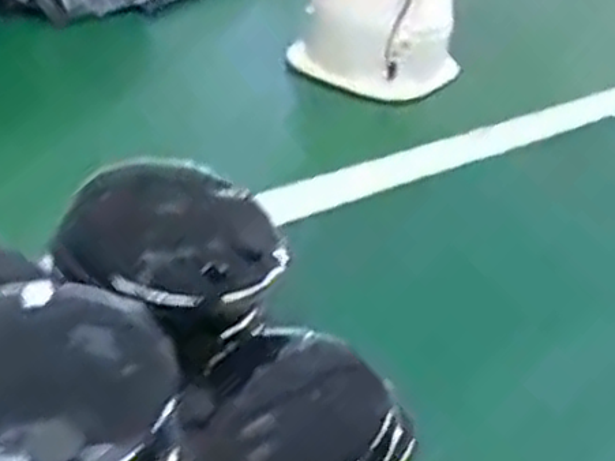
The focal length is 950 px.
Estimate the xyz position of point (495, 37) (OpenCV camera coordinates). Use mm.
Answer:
(323, -331, 1613)

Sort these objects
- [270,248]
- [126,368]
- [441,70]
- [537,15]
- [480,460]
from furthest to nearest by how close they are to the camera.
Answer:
1. [537,15]
2. [441,70]
3. [480,460]
4. [270,248]
5. [126,368]

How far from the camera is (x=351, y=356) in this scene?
445 millimetres

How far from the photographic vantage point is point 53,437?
323mm

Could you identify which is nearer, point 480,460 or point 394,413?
point 394,413

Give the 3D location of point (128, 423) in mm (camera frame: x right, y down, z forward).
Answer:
(-63, 68, 337)

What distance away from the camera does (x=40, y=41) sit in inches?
35.01

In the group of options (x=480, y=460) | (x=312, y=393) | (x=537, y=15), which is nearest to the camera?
(x=312, y=393)

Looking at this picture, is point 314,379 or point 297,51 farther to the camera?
point 297,51

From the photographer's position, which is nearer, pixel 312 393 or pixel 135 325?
pixel 135 325

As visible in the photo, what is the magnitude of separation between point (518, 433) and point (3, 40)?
57.2 cm

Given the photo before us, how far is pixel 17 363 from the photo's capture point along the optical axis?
1.125 feet

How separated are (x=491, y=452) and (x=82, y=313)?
0.454 m

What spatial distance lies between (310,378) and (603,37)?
129.4cm

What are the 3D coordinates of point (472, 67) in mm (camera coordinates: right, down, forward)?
(295, -291, 1680)

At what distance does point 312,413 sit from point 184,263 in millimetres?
92

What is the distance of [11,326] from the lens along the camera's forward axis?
356 millimetres

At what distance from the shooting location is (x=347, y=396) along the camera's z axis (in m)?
0.434

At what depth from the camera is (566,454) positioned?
71.9 centimetres

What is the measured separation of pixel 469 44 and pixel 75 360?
4.579ft

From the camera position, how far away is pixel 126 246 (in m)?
0.469

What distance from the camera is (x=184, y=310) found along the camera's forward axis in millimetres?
442

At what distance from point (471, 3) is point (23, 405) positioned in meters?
1.354
